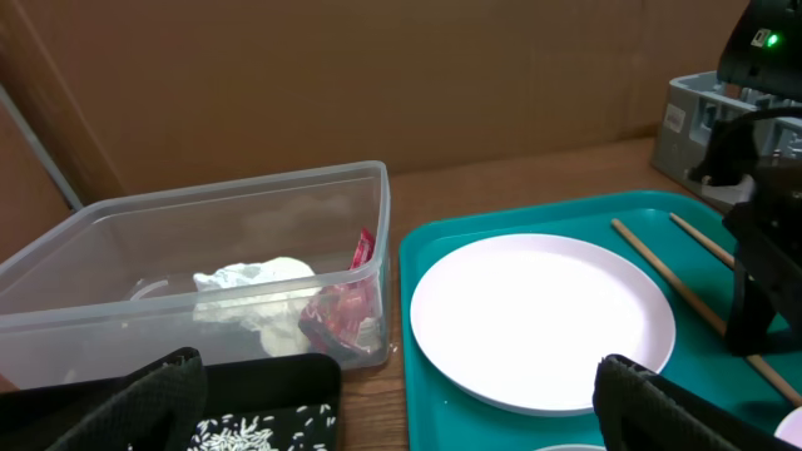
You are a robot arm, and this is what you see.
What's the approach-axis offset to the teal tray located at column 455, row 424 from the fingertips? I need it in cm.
About 10.5 centimetres.
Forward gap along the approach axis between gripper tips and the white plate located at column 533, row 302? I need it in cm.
About 20.0 centimetres.
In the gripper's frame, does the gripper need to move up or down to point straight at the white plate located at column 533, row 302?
Down.
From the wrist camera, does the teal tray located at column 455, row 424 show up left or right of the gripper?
Right.
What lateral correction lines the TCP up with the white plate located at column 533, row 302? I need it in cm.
Right: 10.7 centimetres.
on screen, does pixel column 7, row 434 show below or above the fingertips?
Below.
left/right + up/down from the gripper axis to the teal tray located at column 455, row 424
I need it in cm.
Right: 3.4 centimetres and down: 15.2 centimetres.
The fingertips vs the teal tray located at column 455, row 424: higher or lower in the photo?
Higher.
